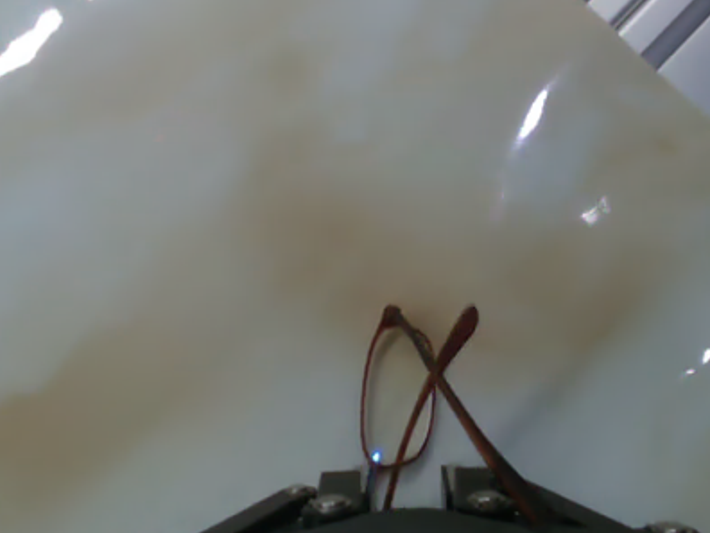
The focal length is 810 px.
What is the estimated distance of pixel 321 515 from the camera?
0.414 ft

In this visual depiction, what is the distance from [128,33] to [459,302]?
6.36 inches

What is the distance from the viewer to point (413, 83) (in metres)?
0.315

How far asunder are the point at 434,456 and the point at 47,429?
135mm

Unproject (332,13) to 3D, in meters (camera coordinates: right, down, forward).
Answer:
(-0.009, -0.099, 0.319)

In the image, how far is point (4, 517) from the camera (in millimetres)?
287

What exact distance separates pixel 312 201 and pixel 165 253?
0.056 meters

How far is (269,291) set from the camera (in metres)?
0.301

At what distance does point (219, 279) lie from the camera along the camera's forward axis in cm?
30.1

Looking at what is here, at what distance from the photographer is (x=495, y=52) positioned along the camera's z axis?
318 mm

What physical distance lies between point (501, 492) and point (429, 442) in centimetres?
15.9

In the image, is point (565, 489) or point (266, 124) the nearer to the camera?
point (565, 489)

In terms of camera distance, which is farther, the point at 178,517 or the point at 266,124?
the point at 266,124

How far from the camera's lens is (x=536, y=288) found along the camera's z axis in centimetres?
30.2

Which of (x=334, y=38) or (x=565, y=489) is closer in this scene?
(x=565, y=489)

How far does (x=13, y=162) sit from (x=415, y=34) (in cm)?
15.7

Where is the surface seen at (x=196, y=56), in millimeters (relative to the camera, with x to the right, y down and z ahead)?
(-60, -80, 314)

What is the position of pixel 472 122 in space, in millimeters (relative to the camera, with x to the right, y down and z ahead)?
(46, -56, 313)

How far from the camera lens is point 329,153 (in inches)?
12.19

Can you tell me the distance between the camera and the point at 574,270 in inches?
11.95

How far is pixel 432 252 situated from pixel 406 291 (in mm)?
18
